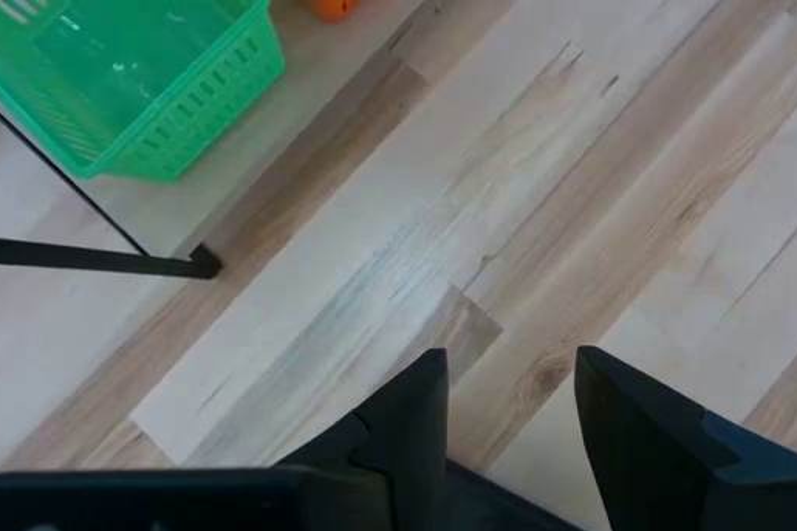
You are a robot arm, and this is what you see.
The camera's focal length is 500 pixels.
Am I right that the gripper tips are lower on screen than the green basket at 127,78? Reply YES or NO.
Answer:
YES
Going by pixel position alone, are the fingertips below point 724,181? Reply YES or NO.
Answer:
YES
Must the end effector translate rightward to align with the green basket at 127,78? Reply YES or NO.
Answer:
NO
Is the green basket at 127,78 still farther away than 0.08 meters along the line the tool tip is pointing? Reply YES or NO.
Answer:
YES
